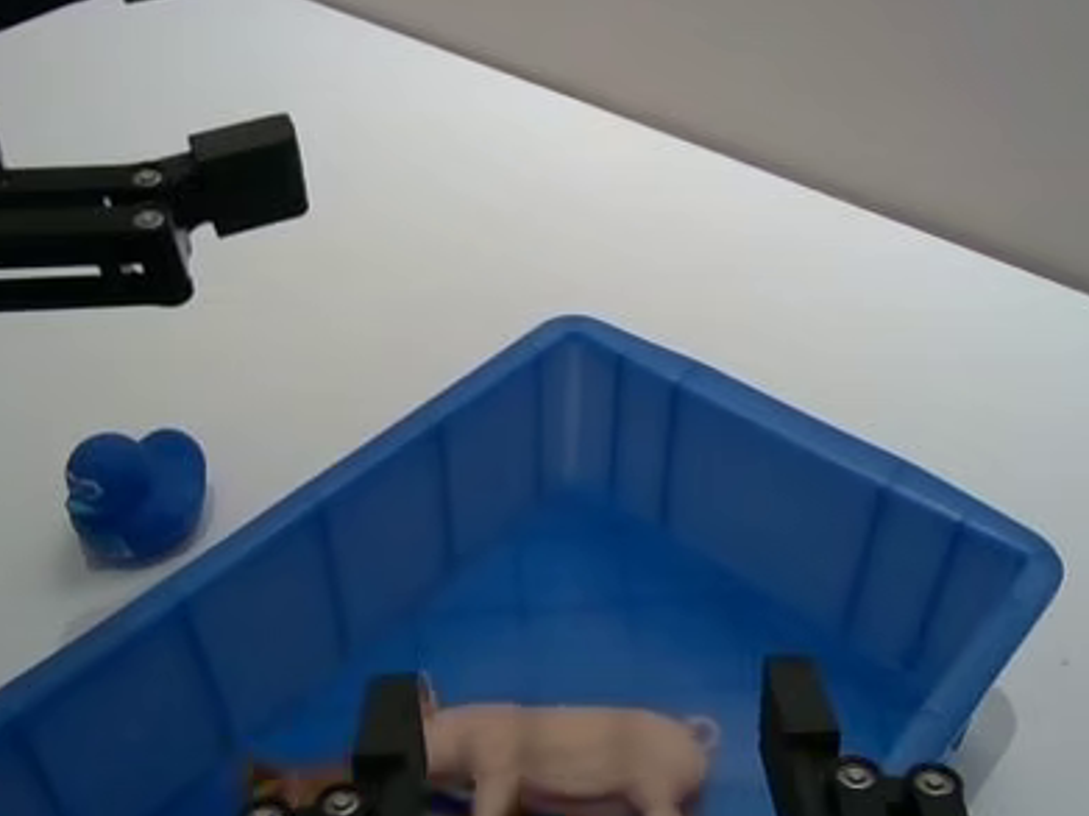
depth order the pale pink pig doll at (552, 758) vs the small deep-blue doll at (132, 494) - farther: The small deep-blue doll.
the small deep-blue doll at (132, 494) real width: 5 centimetres.
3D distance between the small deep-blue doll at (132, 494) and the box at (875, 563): 24 centimetres.
